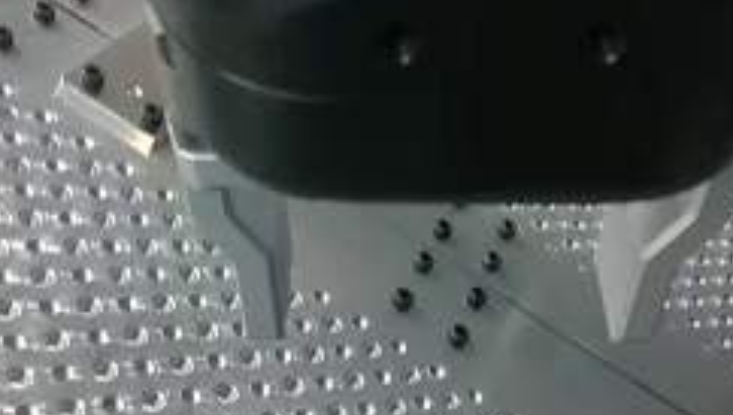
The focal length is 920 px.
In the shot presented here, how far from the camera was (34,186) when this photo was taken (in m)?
0.371

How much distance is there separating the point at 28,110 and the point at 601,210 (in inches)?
12.39

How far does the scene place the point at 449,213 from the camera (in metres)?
0.474

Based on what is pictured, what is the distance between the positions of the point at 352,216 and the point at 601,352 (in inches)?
5.54

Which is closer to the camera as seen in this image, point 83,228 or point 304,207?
point 83,228

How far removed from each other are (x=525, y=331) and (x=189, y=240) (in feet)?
0.543

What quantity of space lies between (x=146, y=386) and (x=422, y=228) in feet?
0.571

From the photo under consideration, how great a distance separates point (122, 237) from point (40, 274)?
0.037 m

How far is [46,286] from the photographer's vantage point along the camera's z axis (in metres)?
0.341

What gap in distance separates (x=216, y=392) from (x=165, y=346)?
2.6 cm

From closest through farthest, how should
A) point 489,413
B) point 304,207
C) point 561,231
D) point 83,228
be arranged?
point 83,228
point 489,413
point 304,207
point 561,231

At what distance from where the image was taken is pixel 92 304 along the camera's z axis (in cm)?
34.6

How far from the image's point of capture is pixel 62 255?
354mm

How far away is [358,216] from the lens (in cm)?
44.3

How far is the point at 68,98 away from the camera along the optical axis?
16.26 inches

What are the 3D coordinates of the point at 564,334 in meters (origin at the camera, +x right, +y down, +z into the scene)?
(0.098, 0.063, 0.449)

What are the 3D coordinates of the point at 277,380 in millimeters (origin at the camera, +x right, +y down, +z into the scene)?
(-35, 67, 356)

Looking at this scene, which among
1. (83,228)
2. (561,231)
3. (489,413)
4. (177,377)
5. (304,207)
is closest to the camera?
(177,377)

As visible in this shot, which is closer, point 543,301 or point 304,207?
point 304,207

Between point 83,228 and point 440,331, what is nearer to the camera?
point 83,228

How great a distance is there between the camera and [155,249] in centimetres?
37.6

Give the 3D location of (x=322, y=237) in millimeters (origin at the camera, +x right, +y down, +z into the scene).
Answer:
(-20, 14, 422)

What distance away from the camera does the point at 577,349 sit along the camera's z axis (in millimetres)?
445
